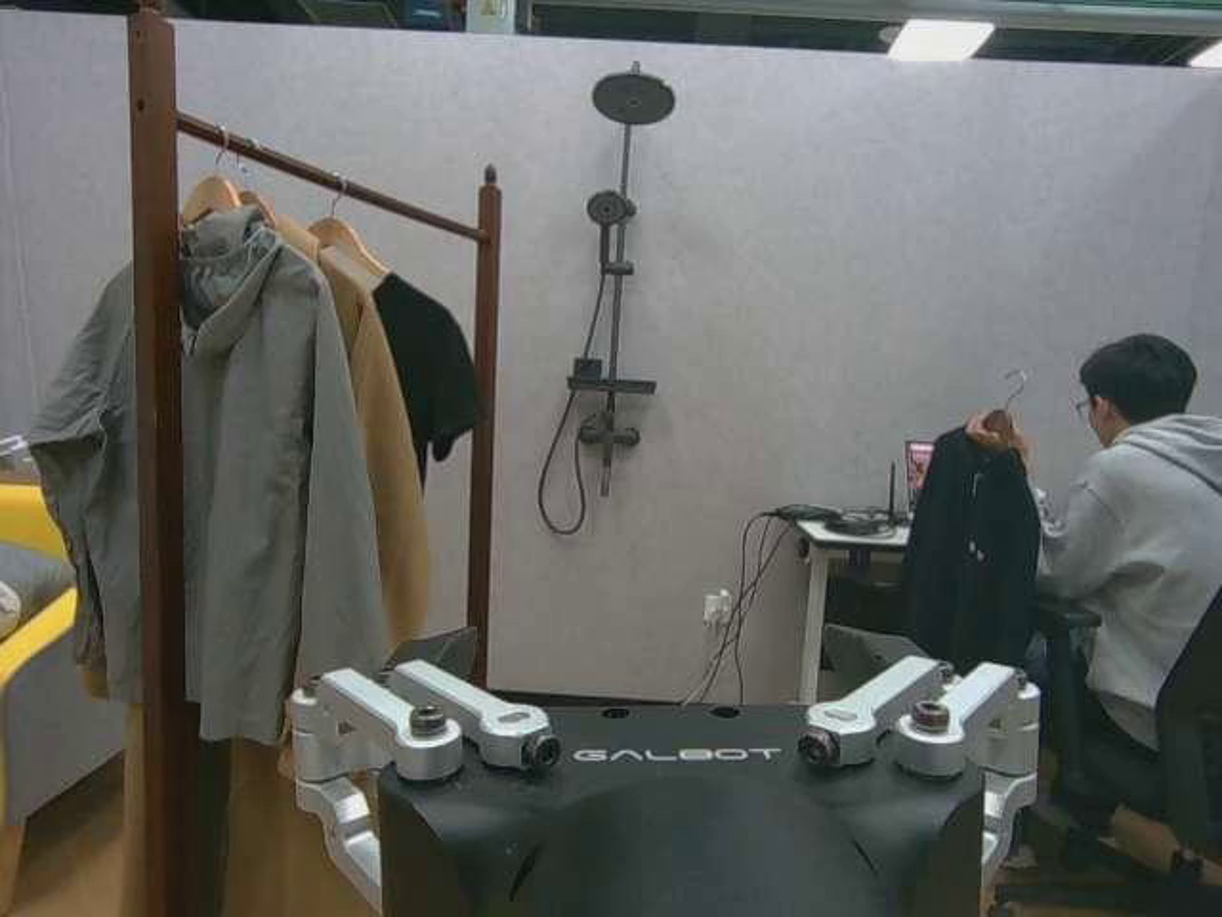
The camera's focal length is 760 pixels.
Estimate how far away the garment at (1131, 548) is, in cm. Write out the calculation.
Real size ≈ 58.8 cm
Endpoints: (1131, 428), (1131, 734)
Size in the image = 734 - 428 = 306 px
Distance from the camera = focal length * real size / size in the image = 760 * 58.8 / 306 = 146.0 cm
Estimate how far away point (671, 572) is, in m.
2.492
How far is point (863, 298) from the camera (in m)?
2.383
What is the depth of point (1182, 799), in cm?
124.6
